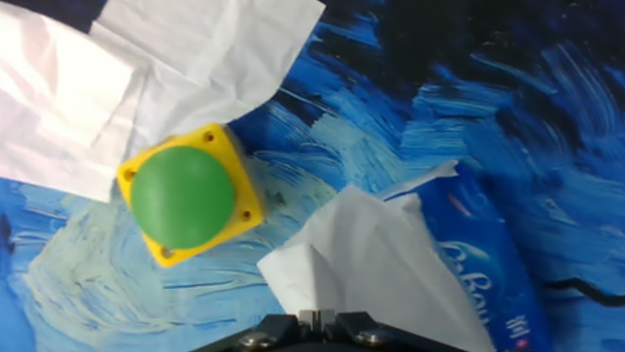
Can you tell how far pixel (601,30) is from the camera? Measure in metres. Reply in plain English.
Its depth is about 0.44 meters.
distance pixel (601,30) and pixel (384,49)
Measure in metres. Reply in plain English.
Somewhere around 0.15 meters.
What distance is pixel (276,31) from the camera at? Measure in metres. Reply in plain English.
Depth: 0.45 meters.
